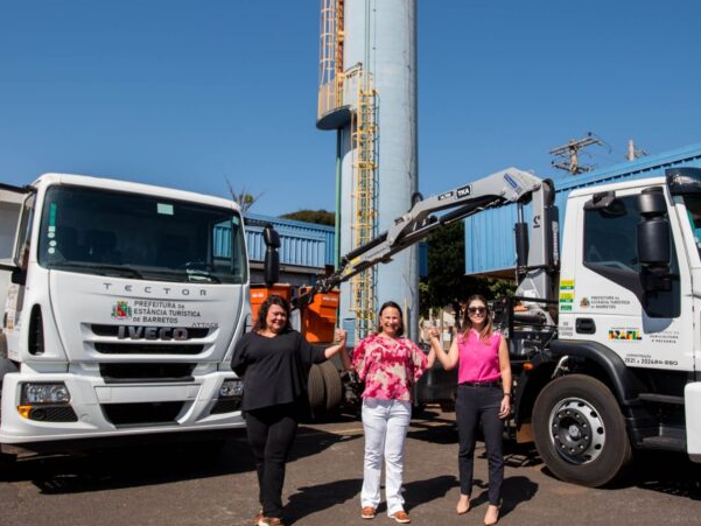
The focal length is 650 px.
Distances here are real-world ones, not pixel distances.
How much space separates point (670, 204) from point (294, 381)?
3.77 meters

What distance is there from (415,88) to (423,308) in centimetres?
1783

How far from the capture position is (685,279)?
5.56m

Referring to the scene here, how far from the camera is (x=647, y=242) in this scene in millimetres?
5409

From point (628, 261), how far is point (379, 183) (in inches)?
678

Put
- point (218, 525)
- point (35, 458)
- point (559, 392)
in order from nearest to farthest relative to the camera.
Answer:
point (218, 525)
point (559, 392)
point (35, 458)

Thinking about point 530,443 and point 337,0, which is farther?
point 337,0

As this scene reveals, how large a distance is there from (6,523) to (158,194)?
333cm

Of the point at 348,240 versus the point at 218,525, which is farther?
the point at 348,240

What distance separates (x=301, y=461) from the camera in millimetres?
7540

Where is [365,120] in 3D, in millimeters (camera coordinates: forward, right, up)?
(23079, 550, 5106)

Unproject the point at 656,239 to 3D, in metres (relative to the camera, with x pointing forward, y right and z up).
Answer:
(5.37, 2.61, 0.20)

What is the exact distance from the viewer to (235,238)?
7.20 m

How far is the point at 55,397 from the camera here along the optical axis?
5.80 meters

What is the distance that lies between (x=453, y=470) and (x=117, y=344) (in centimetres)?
367

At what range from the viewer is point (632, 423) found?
5576mm

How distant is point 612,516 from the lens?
512 centimetres

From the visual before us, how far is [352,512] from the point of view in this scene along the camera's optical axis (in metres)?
5.31

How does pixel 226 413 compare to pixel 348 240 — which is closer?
pixel 226 413

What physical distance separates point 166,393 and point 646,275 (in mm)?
4601

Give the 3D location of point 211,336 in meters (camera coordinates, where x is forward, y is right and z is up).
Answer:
(6.58, -1.39, -0.74)

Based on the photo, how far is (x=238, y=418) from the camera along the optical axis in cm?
665

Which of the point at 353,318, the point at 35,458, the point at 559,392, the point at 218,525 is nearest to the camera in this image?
the point at 218,525
